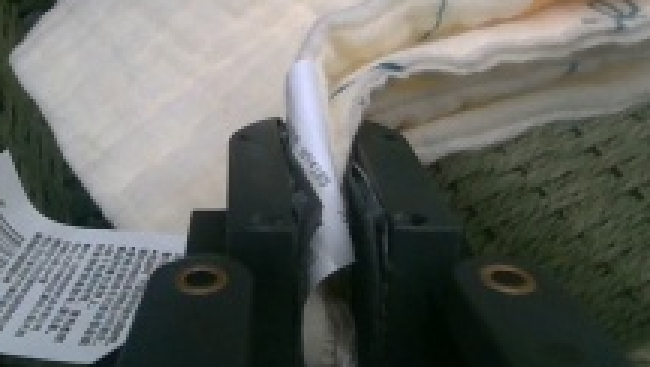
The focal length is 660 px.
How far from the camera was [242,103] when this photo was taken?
14.6 cm

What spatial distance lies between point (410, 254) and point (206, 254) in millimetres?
23

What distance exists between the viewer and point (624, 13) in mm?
118

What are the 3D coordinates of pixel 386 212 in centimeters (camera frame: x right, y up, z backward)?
(0.7, -0.3, -8.0)

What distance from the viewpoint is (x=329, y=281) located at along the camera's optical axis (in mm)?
87

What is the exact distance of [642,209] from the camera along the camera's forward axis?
0.768 feet

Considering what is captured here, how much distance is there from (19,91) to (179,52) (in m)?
0.111

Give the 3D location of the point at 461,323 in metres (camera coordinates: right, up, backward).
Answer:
(0.013, -0.014, -0.069)

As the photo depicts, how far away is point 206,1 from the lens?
0.161 meters

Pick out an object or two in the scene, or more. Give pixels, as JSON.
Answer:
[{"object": "paper label", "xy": [19, 266]}]

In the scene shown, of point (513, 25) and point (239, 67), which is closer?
point (513, 25)

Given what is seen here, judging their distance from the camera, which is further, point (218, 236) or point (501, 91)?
point (501, 91)

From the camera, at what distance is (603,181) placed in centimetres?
24.0

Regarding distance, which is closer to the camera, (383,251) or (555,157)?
(383,251)

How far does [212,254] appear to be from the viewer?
7.4cm

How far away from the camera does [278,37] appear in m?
0.149
